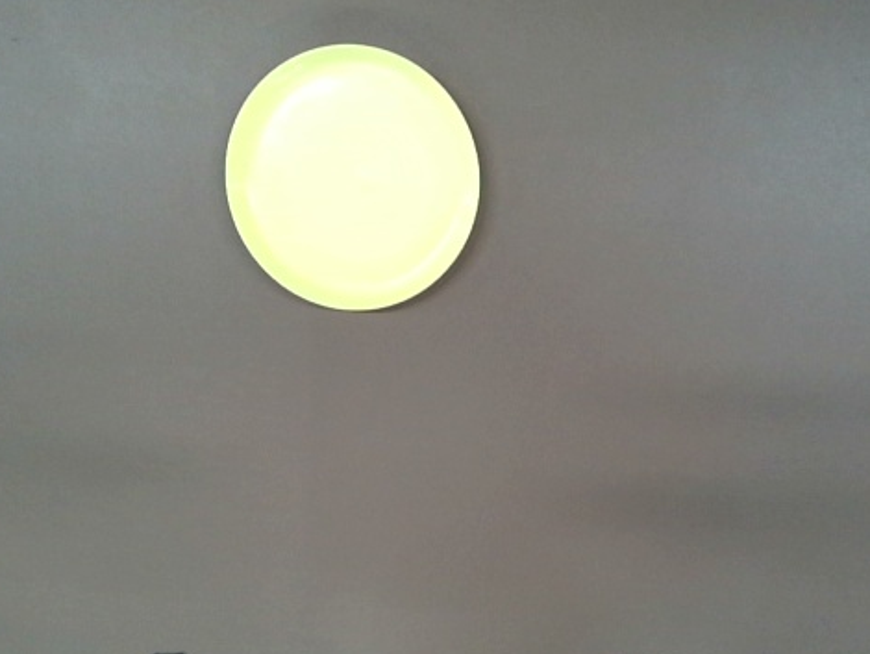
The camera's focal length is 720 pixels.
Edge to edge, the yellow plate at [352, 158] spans 18.5 cm.
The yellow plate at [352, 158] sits 52.8 cm from the camera.
